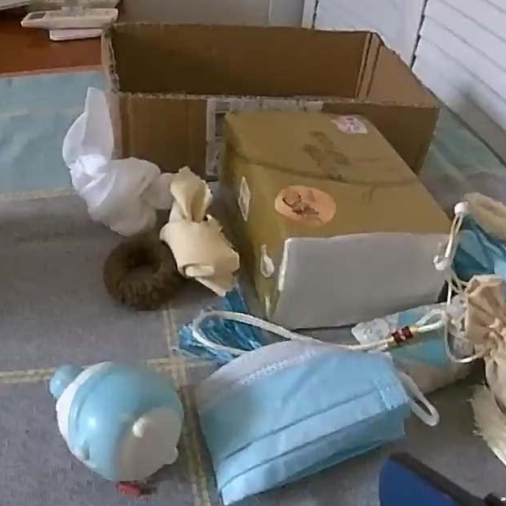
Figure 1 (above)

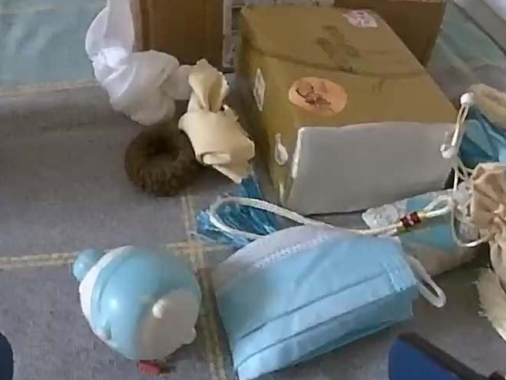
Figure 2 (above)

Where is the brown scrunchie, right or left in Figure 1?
Left
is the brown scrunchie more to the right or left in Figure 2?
Left
